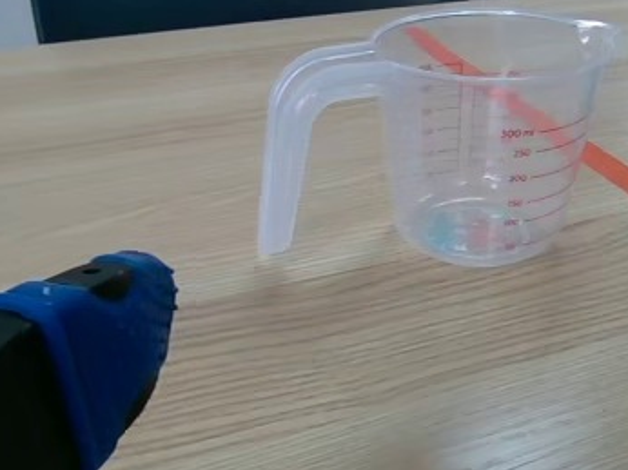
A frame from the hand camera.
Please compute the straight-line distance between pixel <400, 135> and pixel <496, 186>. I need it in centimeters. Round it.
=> 4 centimetres
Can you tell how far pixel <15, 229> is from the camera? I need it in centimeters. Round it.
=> 34 centimetres
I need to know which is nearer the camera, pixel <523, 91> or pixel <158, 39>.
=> Pixel <523, 91>
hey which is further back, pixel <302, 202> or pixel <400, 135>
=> Pixel <302, 202>
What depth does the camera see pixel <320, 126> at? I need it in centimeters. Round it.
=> 44 centimetres
